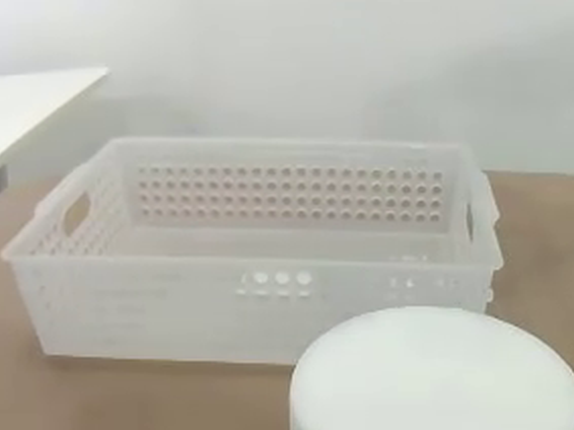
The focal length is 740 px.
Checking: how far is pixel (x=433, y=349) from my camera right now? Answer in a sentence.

Pixel (x=433, y=349) is at a depth of 0.13 meters.

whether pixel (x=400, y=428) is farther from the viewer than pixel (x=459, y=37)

no

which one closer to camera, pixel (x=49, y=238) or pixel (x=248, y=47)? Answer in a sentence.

Measured from the camera, the closer of pixel (x=49, y=238) and pixel (x=248, y=47) is pixel (x=49, y=238).

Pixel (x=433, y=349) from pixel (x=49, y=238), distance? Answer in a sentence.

distance from pixel (x=433, y=349) to pixel (x=49, y=238) is roughly 0.39 meters

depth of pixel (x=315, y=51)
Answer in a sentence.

The camera depth at pixel (x=315, y=51) is 1.36 meters.

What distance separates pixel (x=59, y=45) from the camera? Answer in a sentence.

From where the picture was taken, pixel (x=59, y=45) is about 1.43 meters away.

